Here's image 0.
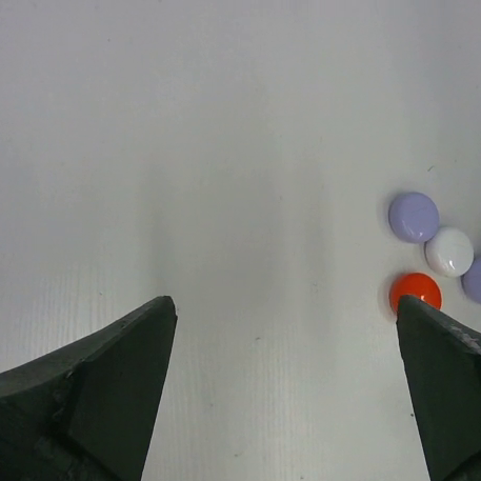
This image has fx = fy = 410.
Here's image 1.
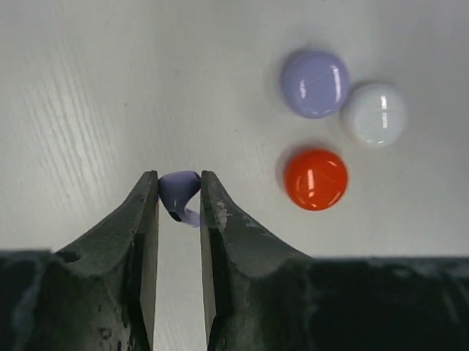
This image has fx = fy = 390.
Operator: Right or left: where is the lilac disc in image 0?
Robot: Right
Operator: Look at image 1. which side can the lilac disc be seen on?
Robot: Right
